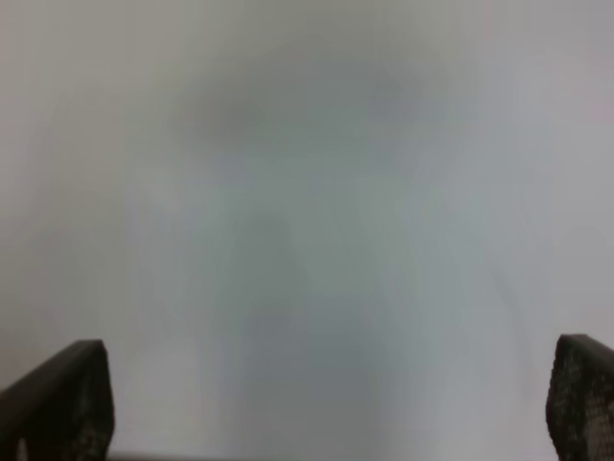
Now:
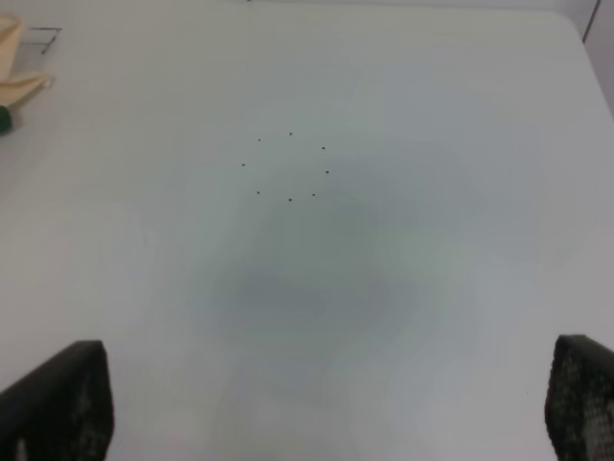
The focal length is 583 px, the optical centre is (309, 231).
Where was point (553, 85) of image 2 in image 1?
out of view
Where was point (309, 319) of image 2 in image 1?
[323, 160]
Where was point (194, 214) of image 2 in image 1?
[178, 22]
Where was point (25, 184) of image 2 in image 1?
out of view
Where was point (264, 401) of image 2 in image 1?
[273, 257]
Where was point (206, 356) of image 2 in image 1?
[205, 206]
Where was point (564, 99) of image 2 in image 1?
out of view
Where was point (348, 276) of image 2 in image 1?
[370, 104]
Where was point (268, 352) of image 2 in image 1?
[275, 201]
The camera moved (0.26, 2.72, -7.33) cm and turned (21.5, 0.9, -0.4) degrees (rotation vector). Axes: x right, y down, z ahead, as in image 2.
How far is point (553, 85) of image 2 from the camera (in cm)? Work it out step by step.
Same point in image 1: out of view, so can't triangulate
Depth by eye ≈ 60.6 cm
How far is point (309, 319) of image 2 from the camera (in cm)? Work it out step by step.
Same point in image 1: (323, 160)
Lens distortion: small
With the camera's turn undone = (323, 160) rotated by (-21.5, -0.9, 0.4) degrees = (314, 382)
Shift in y = 382 − 319 = 63 px
Pixels from centre = 382 − 231 = 151 px
Depth = (focal length × move down − pixels from centre × move ahead) / shift = (583 × 2.72 − 151 × (-7.33)) / 63 = (1585.76 − (-1106.83)) / 63 = 2692.59 / 63 = 42.7 cm
